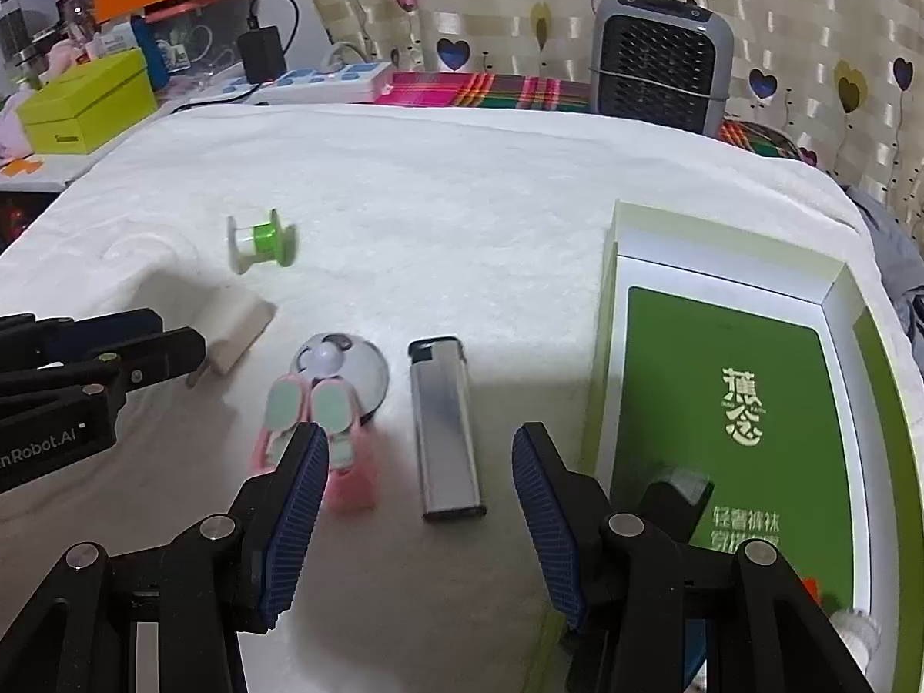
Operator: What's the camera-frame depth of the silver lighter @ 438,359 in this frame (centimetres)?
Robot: Along the camera's viewing axis, the silver lighter @ 438,359 is 19.3 centimetres out.
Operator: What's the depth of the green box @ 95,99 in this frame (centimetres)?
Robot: Along the camera's viewing axis, the green box @ 95,99 is 50.4 centimetres out.
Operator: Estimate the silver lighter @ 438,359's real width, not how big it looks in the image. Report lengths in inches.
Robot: The real width of the silver lighter @ 438,359 is roughly 0.8 inches.
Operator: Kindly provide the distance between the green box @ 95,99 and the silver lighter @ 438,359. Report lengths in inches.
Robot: A straight line from the green box @ 95,99 to the silver lighter @ 438,359 would be 25.3 inches long.
